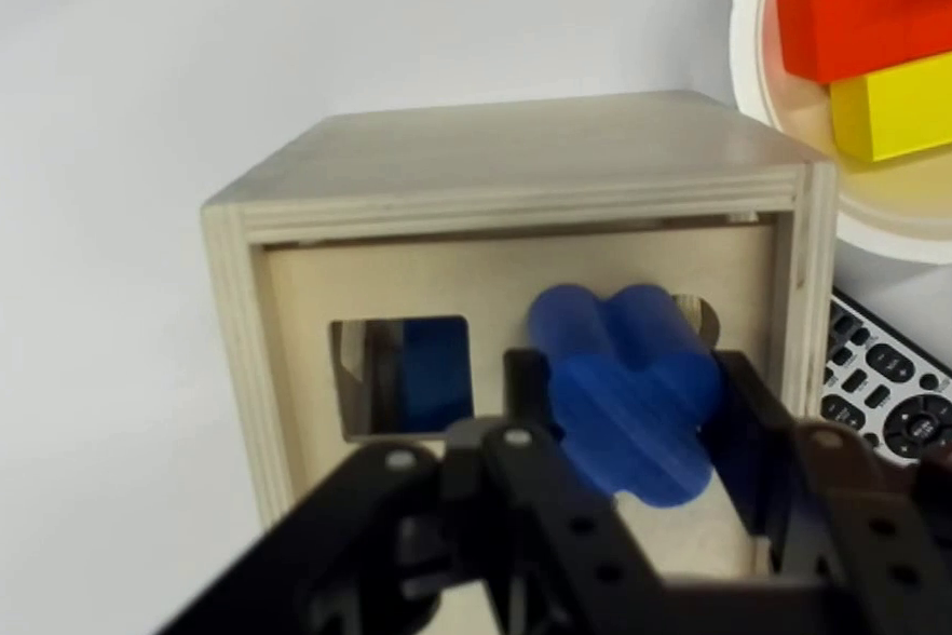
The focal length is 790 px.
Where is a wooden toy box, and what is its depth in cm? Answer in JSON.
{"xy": [421, 212], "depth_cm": 17.0}
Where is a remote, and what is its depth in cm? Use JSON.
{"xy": [896, 395], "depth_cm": 31.9}
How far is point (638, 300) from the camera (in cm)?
17.9
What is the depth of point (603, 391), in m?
0.156
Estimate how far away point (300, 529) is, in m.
0.103
